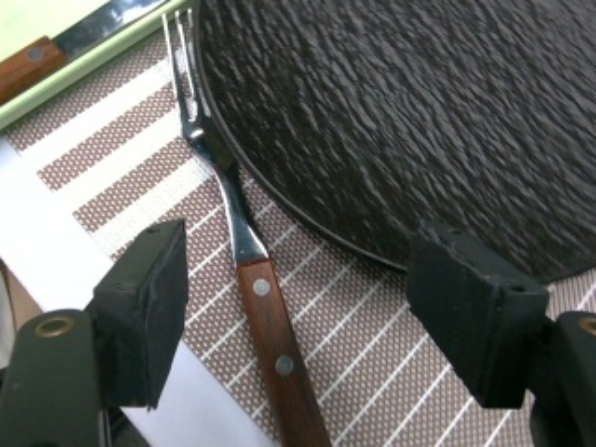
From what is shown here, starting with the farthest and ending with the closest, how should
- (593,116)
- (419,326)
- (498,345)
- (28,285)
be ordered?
(593,116) > (419,326) > (28,285) > (498,345)

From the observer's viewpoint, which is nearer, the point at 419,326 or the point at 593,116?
the point at 419,326

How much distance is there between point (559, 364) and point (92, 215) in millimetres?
144

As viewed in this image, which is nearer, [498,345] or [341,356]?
[498,345]

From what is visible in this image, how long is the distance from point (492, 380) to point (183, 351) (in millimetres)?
97

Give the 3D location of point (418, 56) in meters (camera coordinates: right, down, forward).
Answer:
(0.053, -0.075, 0.186)

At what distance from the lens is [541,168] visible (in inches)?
6.81

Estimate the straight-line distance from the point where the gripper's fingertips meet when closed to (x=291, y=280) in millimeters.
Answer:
42

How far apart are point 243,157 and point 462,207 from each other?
8.6 centimetres

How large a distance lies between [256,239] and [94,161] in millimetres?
71

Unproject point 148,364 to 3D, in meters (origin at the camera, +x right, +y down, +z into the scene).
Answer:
(-0.025, 0.024, 0.066)

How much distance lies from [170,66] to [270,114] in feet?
0.181

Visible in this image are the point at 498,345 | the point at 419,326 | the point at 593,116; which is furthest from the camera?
the point at 593,116

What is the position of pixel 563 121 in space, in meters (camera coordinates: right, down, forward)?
(0.114, -0.044, 0.183)

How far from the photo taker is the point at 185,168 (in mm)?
158

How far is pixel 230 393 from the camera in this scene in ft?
0.445

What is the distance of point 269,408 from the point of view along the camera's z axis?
0.136m

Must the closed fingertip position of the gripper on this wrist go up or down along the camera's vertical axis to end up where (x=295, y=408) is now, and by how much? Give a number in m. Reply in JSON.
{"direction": "down", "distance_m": 0.053}

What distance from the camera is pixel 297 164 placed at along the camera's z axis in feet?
0.479

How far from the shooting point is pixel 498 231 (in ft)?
0.510

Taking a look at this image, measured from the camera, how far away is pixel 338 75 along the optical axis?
0.173m

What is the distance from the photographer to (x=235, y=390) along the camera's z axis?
13.6 cm

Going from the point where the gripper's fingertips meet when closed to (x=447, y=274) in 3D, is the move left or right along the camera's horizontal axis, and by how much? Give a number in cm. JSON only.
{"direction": "right", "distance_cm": 3.2}

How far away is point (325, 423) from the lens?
0.138m

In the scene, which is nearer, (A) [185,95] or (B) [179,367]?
(B) [179,367]

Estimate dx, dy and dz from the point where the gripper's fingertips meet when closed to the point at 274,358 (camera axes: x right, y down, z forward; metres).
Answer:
(-0.007, 0.038, 0.019)

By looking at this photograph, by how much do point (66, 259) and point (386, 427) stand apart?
0.127 metres
